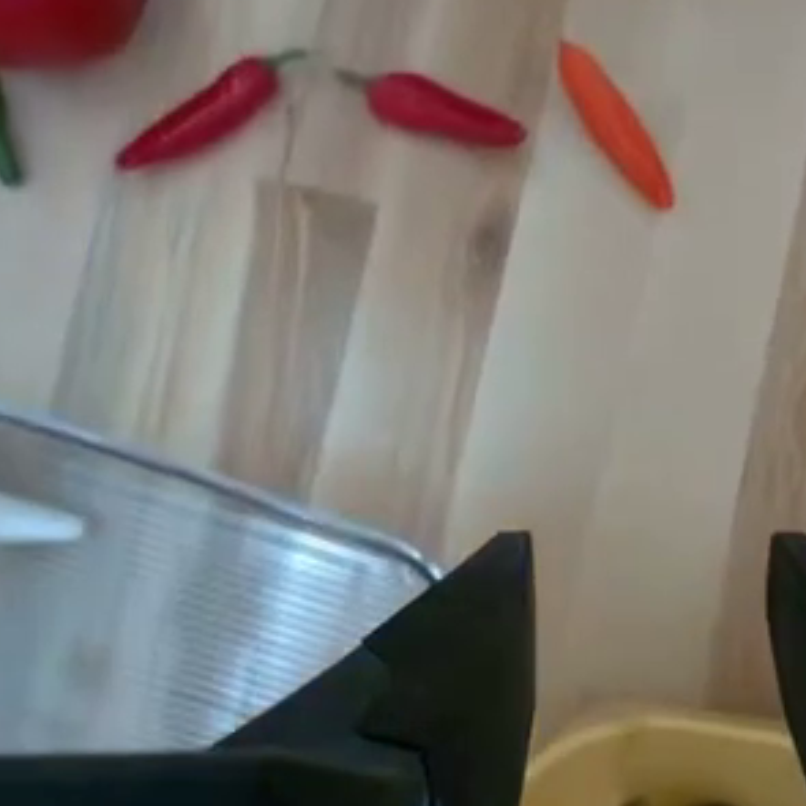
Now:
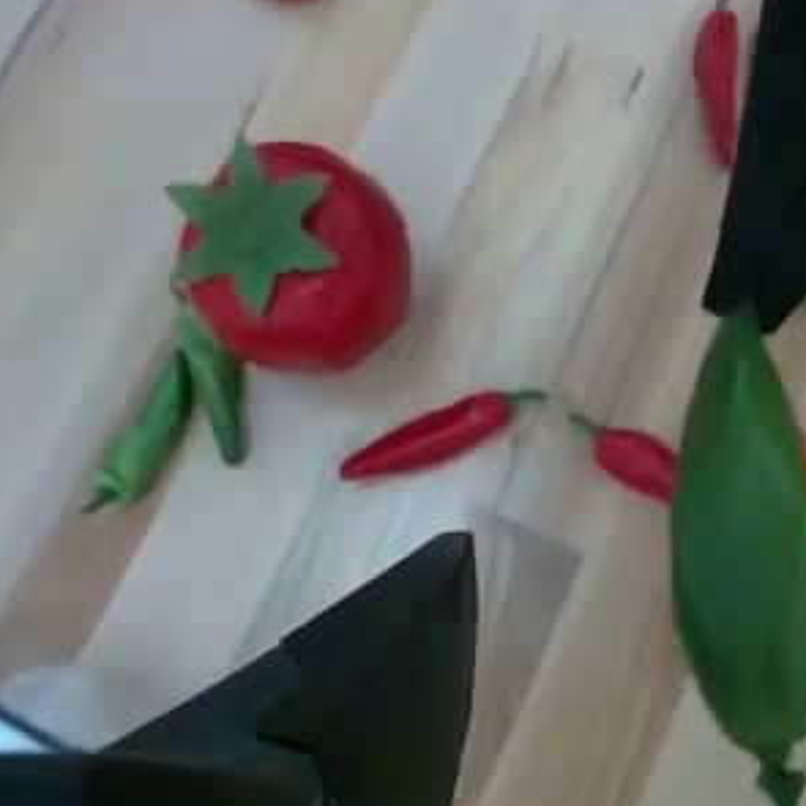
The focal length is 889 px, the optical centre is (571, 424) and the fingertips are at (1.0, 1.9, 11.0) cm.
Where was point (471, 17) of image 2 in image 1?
out of view
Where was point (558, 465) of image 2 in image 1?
[335, 124]
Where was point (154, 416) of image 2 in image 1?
out of view
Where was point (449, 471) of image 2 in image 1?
[231, 151]
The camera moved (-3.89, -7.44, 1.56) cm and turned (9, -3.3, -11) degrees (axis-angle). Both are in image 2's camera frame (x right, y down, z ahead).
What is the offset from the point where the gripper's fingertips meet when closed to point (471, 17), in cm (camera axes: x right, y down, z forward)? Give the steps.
Match in image 1: out of view, so can't triangulate
Estimated depth ≈ 31.6 cm
Right of the camera = (x - centre x) * depth / focal length = (471 - 571) * 31.6 / 889 = -3.6 cm
Down from the camera = (y - centre y) * depth / focal length = (17 - 424) * 31.6 / 889 = -14.5 cm
Offset = (right, down, depth) - fingertips = (-3.6, -14.5, 31.6) - (1.0, 1.9, 11.0) = (-4.6, -16.4, 20.6) cm
Would closing now pinch that exact spot? no
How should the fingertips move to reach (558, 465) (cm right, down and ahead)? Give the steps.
Match in image 1: (335, 124)
Lens distortion: small
Without the rotation = (335, 124) rotated by (-9, 3.3, 11) degrees = (443, 243)
Shift in y = 243 - 465 = -222 px
Pixels from centre = 243 - 424 = -181 px
Depth = (focal length * move down - pixels from centre * move ahead) / shift = (889 * (-7.44) - (-181) * 1.56) / (-222) = (-6614.16 - (-282.36)) / (-222) = -6331.8 / (-222) = 28.5 cm
Right of the camera = (x - centre x) * depth / focal length = (558 - 571) * 28.5 / 889 = -0.4 cm
Down from the camera = (y - centre y) * depth / focal length = (465 - 424) * 28.5 / 889 = 1.3 cm
Offset = (right, down, depth) - fingertips = (-0.4, 1.3, 28.5) - (1.0, 1.9, 11.0) = (-1.4, -0.6, 17.5) cm
Would closing now pinch that exact spot? no
